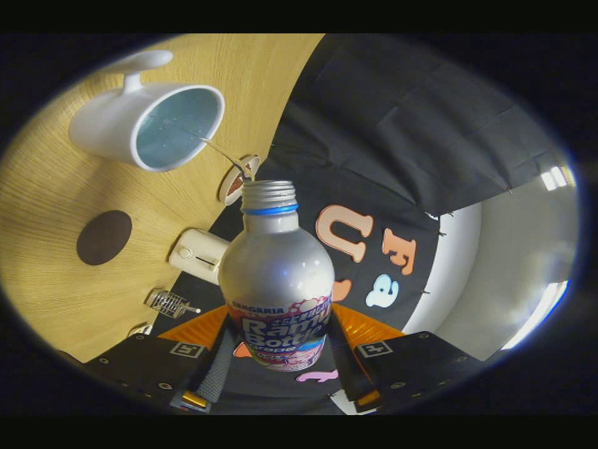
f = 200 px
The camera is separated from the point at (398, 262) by 996 mm.
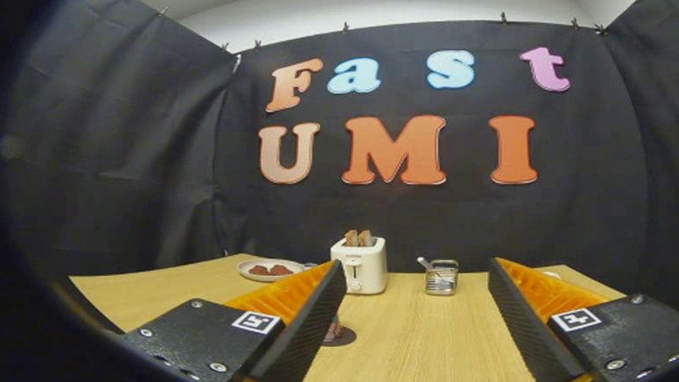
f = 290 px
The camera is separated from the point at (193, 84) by 1080 mm.
